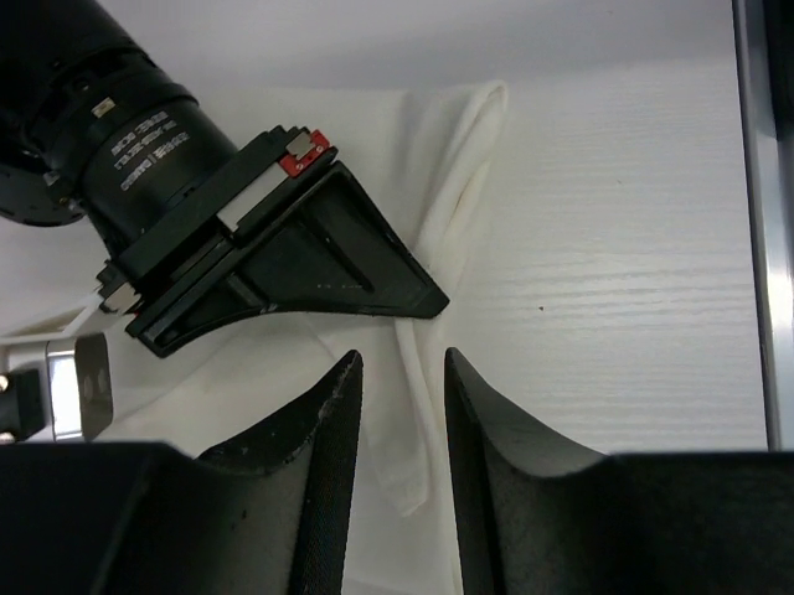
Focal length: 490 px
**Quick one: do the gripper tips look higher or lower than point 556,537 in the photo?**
higher

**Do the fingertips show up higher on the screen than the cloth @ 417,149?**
no

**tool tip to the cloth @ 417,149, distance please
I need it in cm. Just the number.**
14

